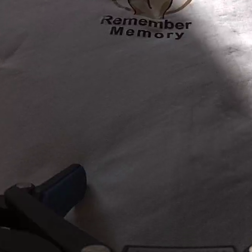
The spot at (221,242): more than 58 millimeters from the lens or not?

yes

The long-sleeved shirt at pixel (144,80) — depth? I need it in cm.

It's about 19.2 centimeters away.

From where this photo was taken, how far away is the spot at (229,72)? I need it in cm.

The depth is 19.3 centimeters.

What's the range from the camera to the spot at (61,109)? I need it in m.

Estimated at 0.180 meters.

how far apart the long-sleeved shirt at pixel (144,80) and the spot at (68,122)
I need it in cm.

5.9 centimeters or so.

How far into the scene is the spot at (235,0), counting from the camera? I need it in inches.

Around 9.6 inches.

